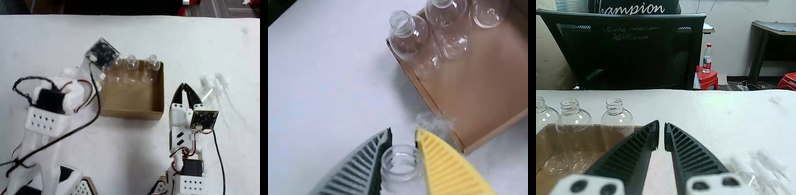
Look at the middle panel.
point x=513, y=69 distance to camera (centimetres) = 27
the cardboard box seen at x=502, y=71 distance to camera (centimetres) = 27
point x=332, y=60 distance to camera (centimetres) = 35
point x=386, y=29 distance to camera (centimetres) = 33
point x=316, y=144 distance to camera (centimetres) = 33
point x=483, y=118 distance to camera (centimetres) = 27
